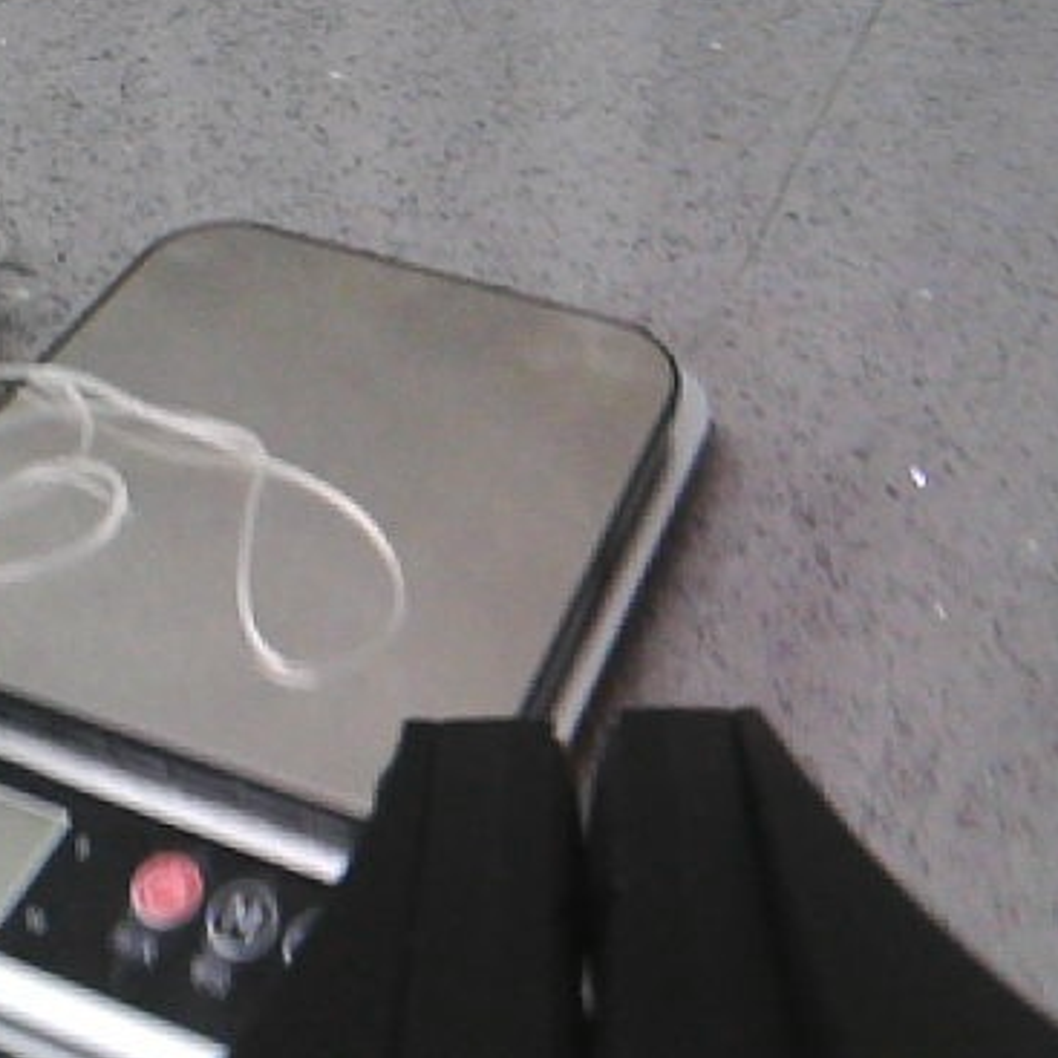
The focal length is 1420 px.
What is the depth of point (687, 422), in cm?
33.7
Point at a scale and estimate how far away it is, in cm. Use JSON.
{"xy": [18, 831], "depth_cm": 25.6}
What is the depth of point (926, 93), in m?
0.489
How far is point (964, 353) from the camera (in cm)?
39.3
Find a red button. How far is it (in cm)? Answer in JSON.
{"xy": [165, 886], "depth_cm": 24.9}
